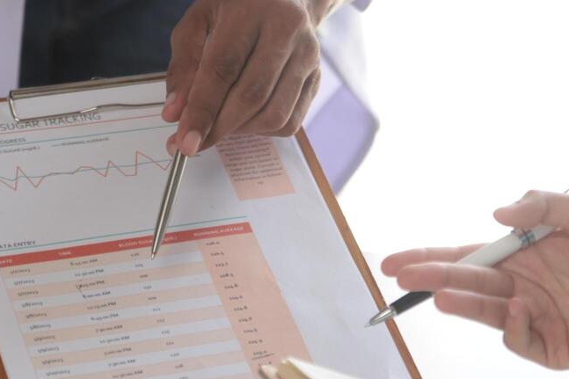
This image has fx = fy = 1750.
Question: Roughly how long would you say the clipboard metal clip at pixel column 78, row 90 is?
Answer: It comes to about 3.8 inches.

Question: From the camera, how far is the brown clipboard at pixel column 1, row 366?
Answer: That's 37.6 inches.

